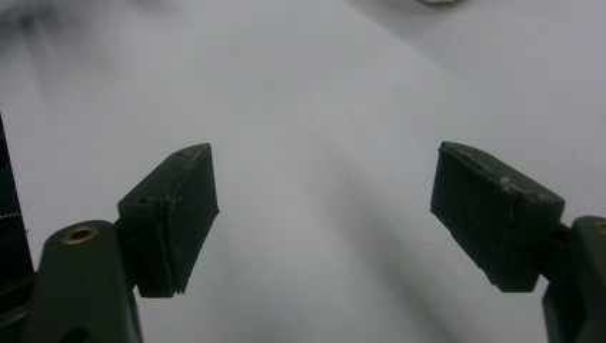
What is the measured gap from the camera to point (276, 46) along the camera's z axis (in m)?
0.222

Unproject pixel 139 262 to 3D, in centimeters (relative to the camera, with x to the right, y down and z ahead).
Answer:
(-3.8, 2.1, 7.1)

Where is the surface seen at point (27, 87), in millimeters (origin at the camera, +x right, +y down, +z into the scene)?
(-238, -72, 267)

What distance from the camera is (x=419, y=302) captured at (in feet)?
0.423

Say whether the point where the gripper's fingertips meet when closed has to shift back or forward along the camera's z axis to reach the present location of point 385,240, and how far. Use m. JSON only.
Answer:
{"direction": "forward", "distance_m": 0.032}

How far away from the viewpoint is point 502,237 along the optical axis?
0.241 ft

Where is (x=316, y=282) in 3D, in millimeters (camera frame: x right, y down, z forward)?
(6, 51, 143)

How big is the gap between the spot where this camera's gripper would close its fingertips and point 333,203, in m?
0.048

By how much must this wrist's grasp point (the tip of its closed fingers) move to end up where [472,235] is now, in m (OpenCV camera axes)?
(0.038, 0.011, -0.028)

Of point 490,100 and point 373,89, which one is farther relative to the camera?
point 373,89

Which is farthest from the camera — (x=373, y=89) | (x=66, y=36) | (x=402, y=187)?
(x=66, y=36)

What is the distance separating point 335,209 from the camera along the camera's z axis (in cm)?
15.7

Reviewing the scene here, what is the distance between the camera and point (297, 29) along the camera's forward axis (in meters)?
0.225

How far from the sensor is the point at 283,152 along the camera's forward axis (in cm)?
18.0

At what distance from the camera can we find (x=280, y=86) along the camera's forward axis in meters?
0.203

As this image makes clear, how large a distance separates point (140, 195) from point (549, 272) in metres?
0.094

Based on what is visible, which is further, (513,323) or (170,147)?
(170,147)

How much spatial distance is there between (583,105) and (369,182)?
0.110m

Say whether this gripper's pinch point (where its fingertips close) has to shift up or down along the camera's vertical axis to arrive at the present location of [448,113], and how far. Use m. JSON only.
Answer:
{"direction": "up", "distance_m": 0.038}

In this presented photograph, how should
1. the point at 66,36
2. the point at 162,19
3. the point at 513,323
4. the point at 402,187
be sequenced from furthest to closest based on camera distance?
the point at 66,36 > the point at 162,19 > the point at 402,187 > the point at 513,323

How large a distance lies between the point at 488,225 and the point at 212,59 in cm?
21.4

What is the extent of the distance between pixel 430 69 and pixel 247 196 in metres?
0.130

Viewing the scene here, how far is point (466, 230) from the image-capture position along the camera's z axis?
0.284 ft

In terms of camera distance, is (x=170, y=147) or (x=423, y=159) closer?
(x=423, y=159)

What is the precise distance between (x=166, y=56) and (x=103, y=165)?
0.322ft

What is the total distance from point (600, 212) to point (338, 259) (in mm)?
111

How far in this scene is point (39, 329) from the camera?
4.7cm
